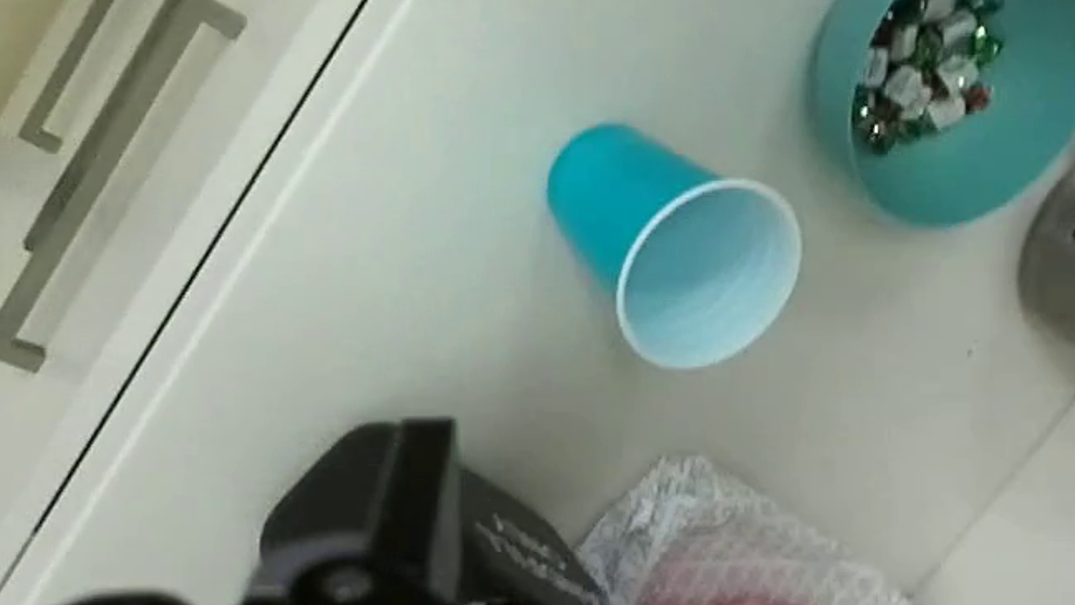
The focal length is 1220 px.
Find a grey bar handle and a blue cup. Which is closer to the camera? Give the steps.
Grey bar handle: pixel (192, 14), depth ≈ 65.2 cm
Blue cup: pixel (686, 237), depth ≈ 58.5 cm
Compare the depths: 58.5 < 65.2
Answer: blue cup
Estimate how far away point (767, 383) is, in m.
0.788
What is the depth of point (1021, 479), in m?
0.953
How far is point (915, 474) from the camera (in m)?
0.903
